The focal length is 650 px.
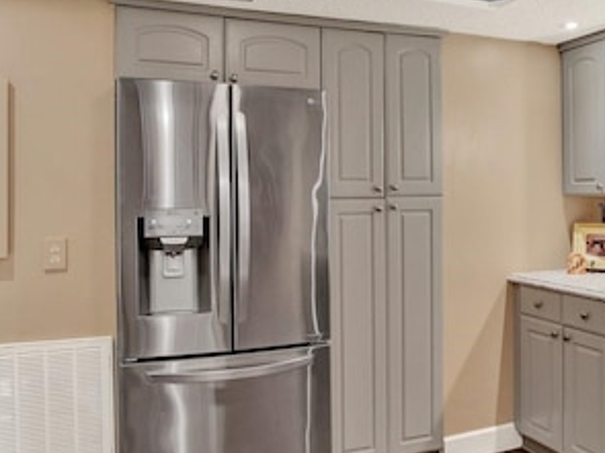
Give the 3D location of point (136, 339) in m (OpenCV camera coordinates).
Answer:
(-0.64, 0.44, 2.59)

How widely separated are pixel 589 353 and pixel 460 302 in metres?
0.70

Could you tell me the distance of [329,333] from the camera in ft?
9.43

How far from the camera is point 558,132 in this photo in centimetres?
357

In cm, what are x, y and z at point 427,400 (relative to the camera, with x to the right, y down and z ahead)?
(64, 88, 325)

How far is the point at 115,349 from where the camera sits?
2.72 metres

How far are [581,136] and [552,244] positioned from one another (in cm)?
62

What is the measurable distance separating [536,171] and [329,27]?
1.43 m

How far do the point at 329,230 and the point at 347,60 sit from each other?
827 mm

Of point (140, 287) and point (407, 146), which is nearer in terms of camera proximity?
point (140, 287)

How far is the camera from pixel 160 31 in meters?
2.76

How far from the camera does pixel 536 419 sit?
3.26m

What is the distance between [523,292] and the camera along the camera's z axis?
3348 mm

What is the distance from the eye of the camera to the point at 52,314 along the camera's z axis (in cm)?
270

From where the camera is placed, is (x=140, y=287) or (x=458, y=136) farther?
(x=458, y=136)

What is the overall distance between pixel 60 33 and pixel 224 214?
990 millimetres

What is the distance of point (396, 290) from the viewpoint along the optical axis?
125 inches

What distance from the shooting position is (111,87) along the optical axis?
2733 millimetres

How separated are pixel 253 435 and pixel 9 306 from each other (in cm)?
111

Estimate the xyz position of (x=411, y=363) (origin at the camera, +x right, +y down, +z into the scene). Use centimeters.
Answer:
(55, 68, 322)

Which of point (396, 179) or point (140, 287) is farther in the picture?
point (396, 179)
